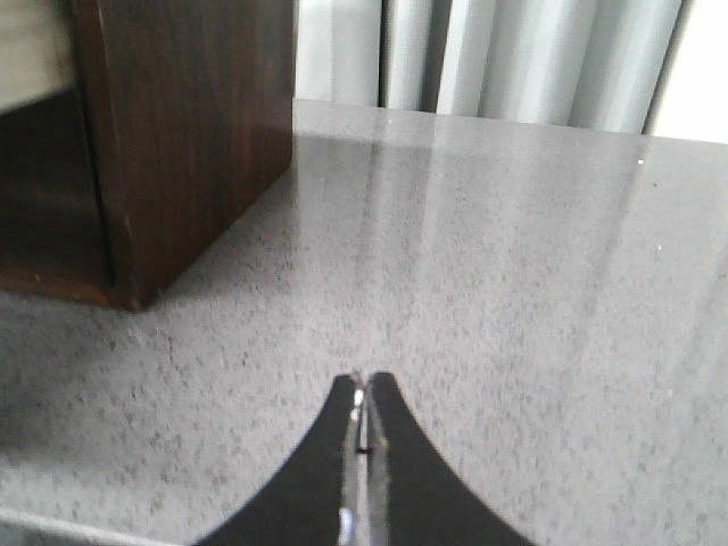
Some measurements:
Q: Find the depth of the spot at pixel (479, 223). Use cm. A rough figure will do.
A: It's about 42 centimetres away.
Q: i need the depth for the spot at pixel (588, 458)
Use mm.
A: Estimated at 224 millimetres.
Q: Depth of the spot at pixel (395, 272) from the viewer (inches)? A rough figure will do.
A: About 14 inches from the camera.
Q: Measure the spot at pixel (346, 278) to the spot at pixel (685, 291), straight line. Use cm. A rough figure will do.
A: Estimated: 21 centimetres.
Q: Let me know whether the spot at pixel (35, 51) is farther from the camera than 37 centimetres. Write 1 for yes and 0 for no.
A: 0
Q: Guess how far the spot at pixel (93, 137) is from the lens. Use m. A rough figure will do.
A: Maybe 0.24 metres.
